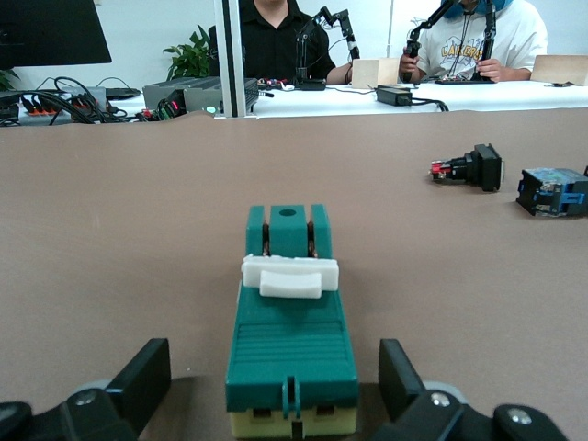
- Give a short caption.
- Gripper facing a green electrical device
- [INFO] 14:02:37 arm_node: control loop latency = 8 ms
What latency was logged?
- 8 ms
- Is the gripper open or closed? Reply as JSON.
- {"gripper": "open"}
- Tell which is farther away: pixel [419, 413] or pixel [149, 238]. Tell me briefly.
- Probably pixel [149, 238].
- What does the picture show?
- A green electrical device with a white handle sits on a brown surface in front of two black gripper fingers, with other electrical parts to the right and two people at a white table behind.
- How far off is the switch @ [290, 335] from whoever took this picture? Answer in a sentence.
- I'd say 132 mm.
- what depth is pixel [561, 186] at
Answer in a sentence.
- It's 277 mm away.
